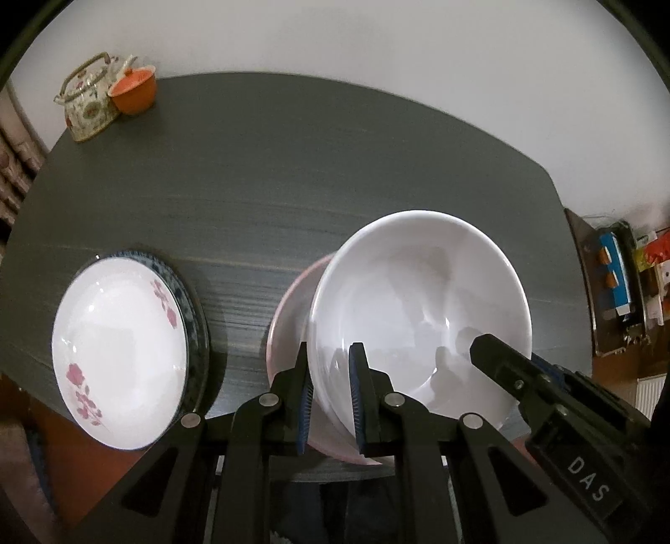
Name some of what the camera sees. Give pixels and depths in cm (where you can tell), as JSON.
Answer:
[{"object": "pink-rimmed plate", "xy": [285, 318]}, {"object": "orange cup", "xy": [134, 90]}, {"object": "large white bowl", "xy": [419, 310], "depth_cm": 14.0}, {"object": "dark table", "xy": [293, 201], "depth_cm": 25.8}, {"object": "teapot", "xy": [86, 105]}, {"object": "blue-rimmed plate", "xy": [191, 306], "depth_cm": 17.7}]

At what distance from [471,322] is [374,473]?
17.1 cm

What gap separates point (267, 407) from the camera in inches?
2.80

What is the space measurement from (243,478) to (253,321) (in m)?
0.175

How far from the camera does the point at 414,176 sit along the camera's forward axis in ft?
1.004

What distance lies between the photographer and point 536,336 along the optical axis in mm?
276

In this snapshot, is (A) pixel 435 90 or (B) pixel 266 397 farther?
(A) pixel 435 90

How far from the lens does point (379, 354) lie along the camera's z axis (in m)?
0.138

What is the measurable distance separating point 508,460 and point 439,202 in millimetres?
312

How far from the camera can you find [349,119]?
32.0 centimetres

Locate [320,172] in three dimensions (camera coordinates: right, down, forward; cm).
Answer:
(-1.5, -12.5, 27.7)

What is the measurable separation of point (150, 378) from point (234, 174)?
224 mm

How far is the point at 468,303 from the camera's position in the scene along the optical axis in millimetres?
133

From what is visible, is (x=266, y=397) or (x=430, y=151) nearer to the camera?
(x=266, y=397)

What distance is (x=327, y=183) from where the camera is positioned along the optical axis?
273 mm

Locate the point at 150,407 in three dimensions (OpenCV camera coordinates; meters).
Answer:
(-0.151, 0.103, 0.154)

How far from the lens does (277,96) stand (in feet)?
1.029

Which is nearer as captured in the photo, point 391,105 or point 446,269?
point 446,269
